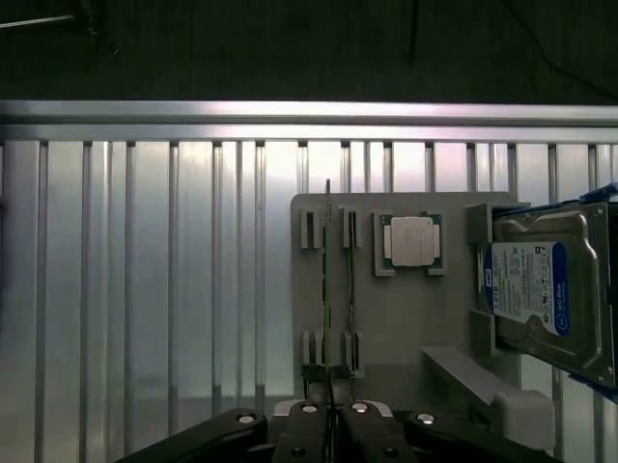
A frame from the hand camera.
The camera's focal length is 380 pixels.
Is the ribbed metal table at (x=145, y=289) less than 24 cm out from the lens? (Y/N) N
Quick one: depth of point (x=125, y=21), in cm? about 119.6 cm
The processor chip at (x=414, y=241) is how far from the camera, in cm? about 33.3 cm
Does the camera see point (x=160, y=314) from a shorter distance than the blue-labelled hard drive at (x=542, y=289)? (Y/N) N
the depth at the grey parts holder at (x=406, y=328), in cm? about 34.3 cm
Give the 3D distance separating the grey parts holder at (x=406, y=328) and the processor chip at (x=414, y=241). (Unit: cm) about 8.0 cm
